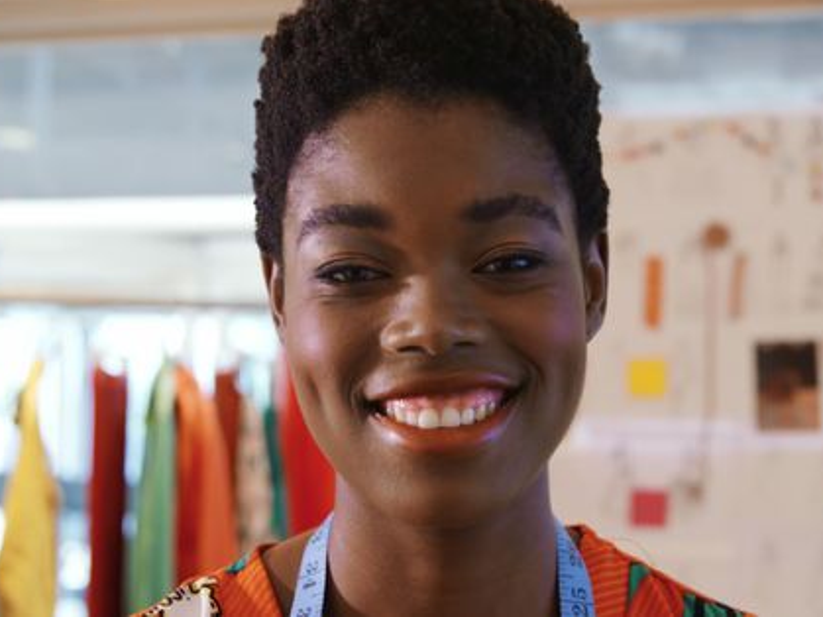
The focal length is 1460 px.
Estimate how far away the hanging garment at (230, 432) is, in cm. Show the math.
Edges: (219, 370), (237, 481)
True size: about 21.0 cm
Apparent size = sqrt((237 - 219)^2 + (481 - 370)^2) = 112 px
Depth = focal length * true size / apparent size = 1460 * 21.0 / 112 = 273.8 cm
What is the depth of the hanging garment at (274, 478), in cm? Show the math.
Edges: (269, 403), (281, 538)
True size: about 25.4 cm
Apparent size = sqrt((281 - 269)^2 + (538 - 403)^2) = 136 px
Depth = focal length * true size / apparent size = 1460 * 25.4 / 136 = 272.7 cm
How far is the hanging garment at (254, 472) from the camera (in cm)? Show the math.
Edges: (245, 394), (252, 549)
True size: about 28.5 cm
Apparent size = sqrt((252 - 245)^2 + (549 - 394)^2) = 155 px
Depth = focal length * true size / apparent size = 1460 * 28.5 / 155 = 268.5 cm
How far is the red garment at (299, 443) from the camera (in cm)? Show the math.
Edges: (285, 363), (305, 531)
True size: about 31.2 cm
Apparent size = sqrt((305 - 285)^2 + (531 - 363)^2) = 169 px
Depth = focal length * true size / apparent size = 1460 * 31.2 / 169 = 269.5 cm
